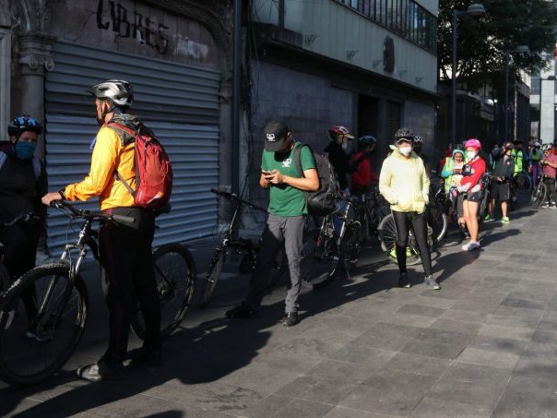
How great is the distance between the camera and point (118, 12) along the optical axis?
396 inches

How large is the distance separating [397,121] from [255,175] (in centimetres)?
1094

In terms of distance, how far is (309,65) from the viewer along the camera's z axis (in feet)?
53.3

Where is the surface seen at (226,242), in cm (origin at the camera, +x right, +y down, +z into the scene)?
(-48, 31, 660)

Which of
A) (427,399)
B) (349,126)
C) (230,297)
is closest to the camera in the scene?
(427,399)

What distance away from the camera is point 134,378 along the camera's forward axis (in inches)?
184

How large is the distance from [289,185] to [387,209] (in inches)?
213

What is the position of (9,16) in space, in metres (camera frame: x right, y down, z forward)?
(-3.05, -2.19, 8.08)

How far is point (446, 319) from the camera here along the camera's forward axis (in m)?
6.47

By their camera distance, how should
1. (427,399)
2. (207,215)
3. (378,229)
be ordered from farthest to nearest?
(207,215)
(378,229)
(427,399)

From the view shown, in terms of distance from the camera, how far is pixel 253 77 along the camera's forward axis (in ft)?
45.1

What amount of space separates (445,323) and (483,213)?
815cm

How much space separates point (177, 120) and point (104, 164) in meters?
7.37

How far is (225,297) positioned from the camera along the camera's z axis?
7.29 metres

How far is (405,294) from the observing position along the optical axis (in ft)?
25.0

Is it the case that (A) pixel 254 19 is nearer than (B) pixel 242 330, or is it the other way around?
(B) pixel 242 330

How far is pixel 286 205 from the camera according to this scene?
6.11 m

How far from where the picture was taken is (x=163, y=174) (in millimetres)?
4561

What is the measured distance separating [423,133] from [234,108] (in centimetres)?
1865

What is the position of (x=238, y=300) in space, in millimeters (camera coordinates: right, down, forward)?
(-405, 921, 7198)

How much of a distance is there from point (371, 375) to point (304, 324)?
1476mm

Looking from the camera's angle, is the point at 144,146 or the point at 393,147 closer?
the point at 144,146
